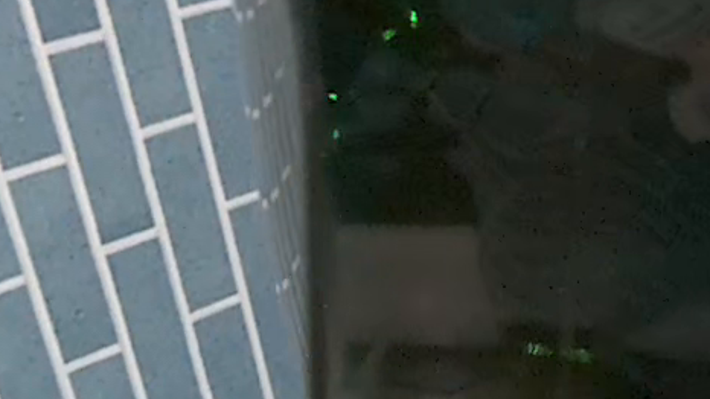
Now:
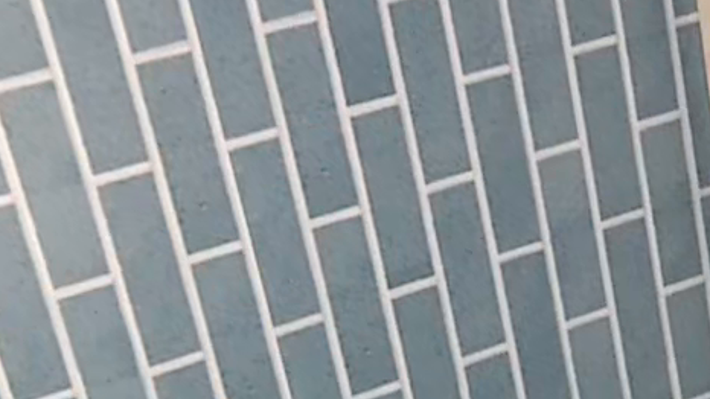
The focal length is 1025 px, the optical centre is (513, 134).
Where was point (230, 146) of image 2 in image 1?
out of view
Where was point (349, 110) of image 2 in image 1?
[47, 48]
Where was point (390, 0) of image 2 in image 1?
out of view
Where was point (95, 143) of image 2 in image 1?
out of view
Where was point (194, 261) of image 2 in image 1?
out of view
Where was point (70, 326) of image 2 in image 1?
out of view
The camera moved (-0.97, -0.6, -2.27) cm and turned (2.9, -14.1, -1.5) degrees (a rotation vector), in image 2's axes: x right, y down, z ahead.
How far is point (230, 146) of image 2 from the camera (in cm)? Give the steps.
Same point in image 1: out of view, so can't triangulate
Depth ≈ 63.5 cm
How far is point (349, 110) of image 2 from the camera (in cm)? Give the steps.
Same point in image 1: (47, 48)
Lens distortion: small
Without the rotation = (47, 48) rotated by (-2.9, 14.1, 1.5) degrees = (328, 97)
Shift in x = 328 − 349 = -21 px
Pixels from centre = 328 − 513 = -185 px
Depth = (focal length × move right − pixels from centre × move ahead) ÷ shift = (1025 × (-0.97) − (-185) × (-2.27)) ÷ (-21) = (-994.25 − 419.95) ÷ (-21) = -1414.2 ÷ (-21) = 67.3 cm
